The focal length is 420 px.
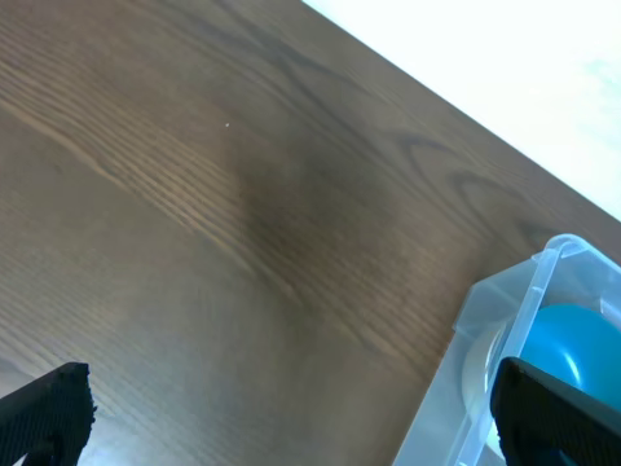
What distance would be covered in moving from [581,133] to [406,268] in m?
0.277

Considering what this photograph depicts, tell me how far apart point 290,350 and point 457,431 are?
0.557 ft

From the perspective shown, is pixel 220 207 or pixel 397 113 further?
pixel 397 113

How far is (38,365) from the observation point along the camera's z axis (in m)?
0.360

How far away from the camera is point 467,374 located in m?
0.406

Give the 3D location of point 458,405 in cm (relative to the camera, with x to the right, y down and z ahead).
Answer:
(13.2, 15.5, 38.4)

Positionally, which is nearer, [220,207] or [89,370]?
[89,370]

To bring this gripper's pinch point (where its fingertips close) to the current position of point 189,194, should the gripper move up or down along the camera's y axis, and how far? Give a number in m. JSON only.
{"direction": "up", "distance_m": 0.075}

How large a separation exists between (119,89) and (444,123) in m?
0.410

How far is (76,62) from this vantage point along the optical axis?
45.0cm

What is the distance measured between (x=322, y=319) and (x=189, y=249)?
15.9cm

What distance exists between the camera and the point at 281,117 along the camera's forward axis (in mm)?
506

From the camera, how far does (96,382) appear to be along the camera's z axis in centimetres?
37.0

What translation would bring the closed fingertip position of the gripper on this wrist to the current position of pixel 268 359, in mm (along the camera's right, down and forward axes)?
(-36, 94, 327)

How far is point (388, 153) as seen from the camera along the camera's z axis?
0.536 m

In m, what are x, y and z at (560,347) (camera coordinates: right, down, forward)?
(0.274, 0.126, 0.476)

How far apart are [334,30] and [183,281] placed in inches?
15.34

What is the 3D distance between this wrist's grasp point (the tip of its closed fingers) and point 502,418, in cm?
4.8

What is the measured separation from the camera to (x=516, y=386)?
84 mm

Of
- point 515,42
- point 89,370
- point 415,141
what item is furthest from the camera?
point 415,141

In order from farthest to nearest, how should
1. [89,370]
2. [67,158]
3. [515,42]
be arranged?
1. [515,42]
2. [67,158]
3. [89,370]

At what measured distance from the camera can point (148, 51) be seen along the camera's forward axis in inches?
18.89

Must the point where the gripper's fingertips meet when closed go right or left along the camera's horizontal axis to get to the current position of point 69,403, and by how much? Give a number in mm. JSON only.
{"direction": "left", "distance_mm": 45}

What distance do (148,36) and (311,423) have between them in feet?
1.540

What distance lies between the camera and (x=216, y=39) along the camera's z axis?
51.1cm

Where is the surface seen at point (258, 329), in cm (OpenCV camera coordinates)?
(-5.4, 9.9, 42.7)

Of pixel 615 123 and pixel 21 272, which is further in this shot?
pixel 615 123
